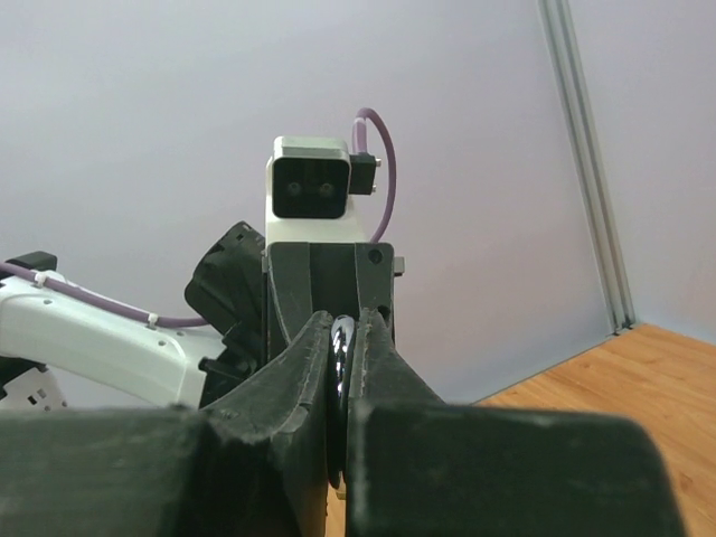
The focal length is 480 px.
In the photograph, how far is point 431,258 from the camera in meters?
0.801

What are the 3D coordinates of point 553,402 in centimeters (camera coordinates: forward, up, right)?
(67.4, -18.8, 27.6)

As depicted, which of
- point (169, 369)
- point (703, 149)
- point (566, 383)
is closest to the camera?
point (169, 369)

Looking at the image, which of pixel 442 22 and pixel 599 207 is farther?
pixel 599 207

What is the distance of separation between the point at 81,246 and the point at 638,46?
818 millimetres

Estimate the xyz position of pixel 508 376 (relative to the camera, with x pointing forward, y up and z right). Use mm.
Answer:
(869, -196, 273)

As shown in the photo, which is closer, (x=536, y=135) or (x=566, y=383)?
(x=566, y=383)

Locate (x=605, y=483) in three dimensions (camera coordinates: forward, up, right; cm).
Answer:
(3.1, -1.4, 1.6)

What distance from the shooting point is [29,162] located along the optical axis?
63.3cm

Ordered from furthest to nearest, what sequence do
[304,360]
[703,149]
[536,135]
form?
[536,135] > [703,149] > [304,360]

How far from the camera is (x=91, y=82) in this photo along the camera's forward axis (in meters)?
0.637

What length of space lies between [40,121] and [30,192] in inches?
3.77

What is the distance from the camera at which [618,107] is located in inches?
28.20

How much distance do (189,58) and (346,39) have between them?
228mm

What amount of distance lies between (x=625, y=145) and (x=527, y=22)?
259 mm

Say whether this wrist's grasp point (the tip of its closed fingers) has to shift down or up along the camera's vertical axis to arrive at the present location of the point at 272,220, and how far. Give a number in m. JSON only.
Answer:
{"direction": "up", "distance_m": 0.044}

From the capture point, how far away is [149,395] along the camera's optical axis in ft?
1.142

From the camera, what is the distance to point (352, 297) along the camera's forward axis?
0.802ft

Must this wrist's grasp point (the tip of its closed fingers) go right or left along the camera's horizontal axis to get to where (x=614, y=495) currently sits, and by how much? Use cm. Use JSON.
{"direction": "right", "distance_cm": 2.2}

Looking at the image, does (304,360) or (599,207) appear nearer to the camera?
(304,360)

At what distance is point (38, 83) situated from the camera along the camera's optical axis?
62.2 centimetres

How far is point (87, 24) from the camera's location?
2.055 ft

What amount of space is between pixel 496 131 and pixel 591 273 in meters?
0.324

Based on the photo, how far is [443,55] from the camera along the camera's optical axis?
754 millimetres

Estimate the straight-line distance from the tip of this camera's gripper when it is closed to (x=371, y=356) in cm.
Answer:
4.7

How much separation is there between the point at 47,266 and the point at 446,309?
0.591 metres

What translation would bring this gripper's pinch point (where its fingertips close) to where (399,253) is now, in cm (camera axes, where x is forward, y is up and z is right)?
(63.9, 4.2, 7.4)
